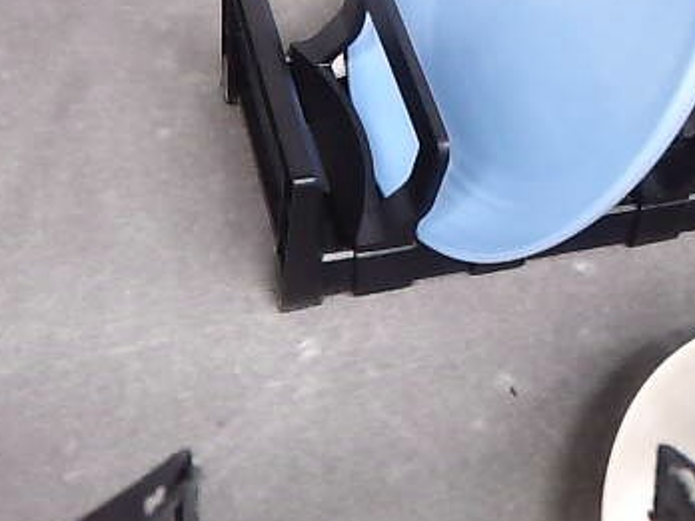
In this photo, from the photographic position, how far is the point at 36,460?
12.40 inches

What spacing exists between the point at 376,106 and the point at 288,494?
0.166 m

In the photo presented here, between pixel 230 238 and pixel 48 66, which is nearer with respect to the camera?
pixel 230 238

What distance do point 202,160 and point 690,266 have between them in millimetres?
217

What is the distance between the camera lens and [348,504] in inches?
12.47

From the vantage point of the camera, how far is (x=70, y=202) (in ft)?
1.225

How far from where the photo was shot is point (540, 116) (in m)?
0.329

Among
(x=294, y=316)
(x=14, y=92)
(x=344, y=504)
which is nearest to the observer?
(x=344, y=504)

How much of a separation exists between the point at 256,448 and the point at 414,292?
9.0 centimetres

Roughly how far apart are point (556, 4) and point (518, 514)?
0.184m

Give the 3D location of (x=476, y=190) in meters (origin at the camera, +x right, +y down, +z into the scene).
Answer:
(0.050, -0.027, 0.351)

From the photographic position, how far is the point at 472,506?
0.320 metres

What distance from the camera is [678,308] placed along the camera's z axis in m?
0.376

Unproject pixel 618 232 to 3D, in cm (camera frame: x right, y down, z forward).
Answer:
(11.7, -1.2, 38.5)

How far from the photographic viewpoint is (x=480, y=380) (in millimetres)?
348

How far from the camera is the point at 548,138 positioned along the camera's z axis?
32.3 cm

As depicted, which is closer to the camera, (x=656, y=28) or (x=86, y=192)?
(x=656, y=28)

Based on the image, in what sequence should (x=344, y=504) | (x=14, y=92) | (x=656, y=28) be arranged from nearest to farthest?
(x=656, y=28) → (x=344, y=504) → (x=14, y=92)

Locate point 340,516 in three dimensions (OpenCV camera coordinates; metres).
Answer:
(-0.002, 0.088, 0.314)

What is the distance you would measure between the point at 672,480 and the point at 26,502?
0.809ft

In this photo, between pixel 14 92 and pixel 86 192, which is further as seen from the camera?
pixel 14 92

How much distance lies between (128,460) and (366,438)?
8.2cm

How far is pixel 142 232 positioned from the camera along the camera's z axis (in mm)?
369
